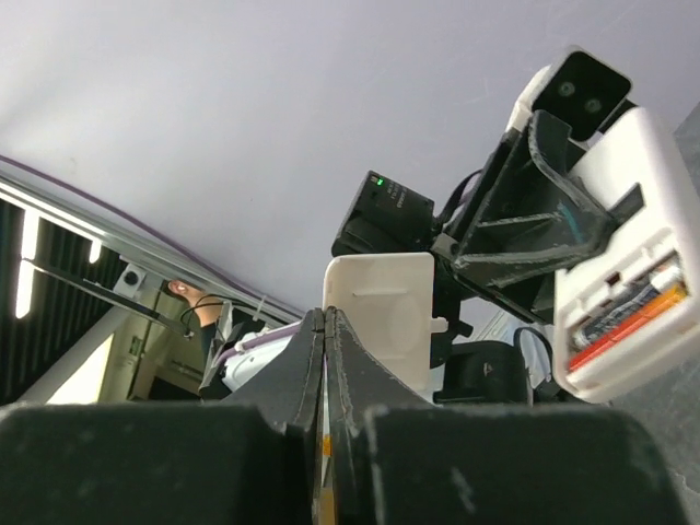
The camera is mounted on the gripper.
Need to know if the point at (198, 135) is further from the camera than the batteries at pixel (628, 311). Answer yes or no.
Yes
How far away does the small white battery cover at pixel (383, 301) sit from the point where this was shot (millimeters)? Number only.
149
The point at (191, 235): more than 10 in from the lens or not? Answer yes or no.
Yes
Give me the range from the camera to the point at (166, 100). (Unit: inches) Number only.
26.4
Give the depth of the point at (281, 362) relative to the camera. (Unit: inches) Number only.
3.8
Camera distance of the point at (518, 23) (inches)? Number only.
22.2
